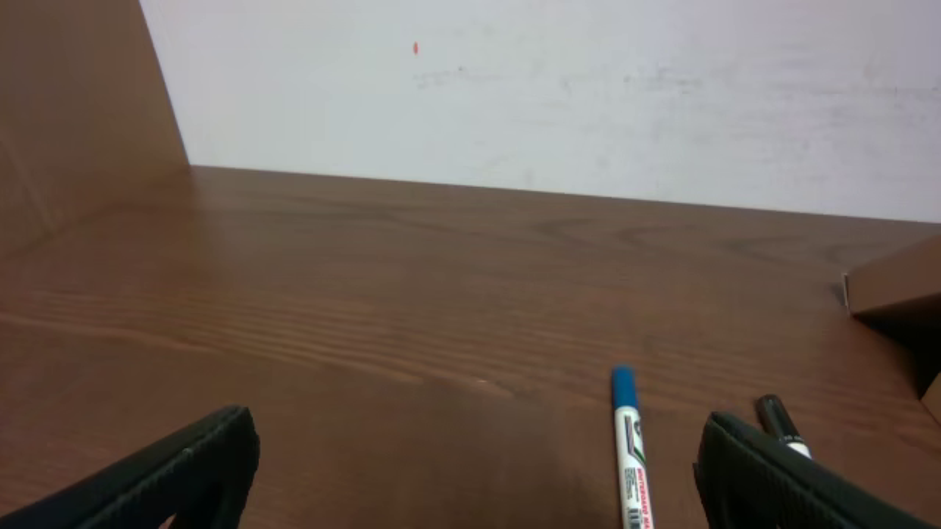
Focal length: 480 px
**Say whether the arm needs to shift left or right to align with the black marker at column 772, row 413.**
right

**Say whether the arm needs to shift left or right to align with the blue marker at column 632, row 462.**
right

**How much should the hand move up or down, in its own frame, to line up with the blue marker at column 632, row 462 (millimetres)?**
down by 141 mm

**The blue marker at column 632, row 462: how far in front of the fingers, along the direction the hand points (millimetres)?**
117 mm

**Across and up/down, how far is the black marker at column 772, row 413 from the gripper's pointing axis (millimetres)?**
right by 189 mm, then down by 143 mm

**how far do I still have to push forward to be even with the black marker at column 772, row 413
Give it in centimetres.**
15.7 cm

